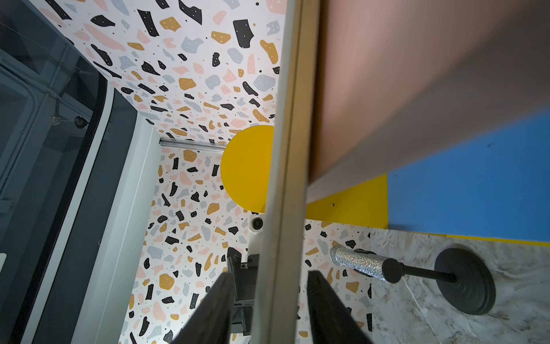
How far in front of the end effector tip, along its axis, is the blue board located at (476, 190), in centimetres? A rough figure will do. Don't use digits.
Sixteen centimetres.
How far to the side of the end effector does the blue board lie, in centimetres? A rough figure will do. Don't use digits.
Right twenty-seven centimetres.
